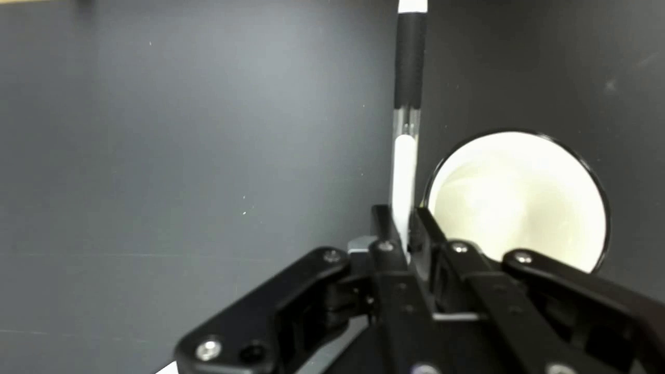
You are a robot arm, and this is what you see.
1. Would the surface at (612, 303) be farther from the viewpoint than the pen? Reply YES or NO. If something is missing from the image, reply 'not visible'.
NO
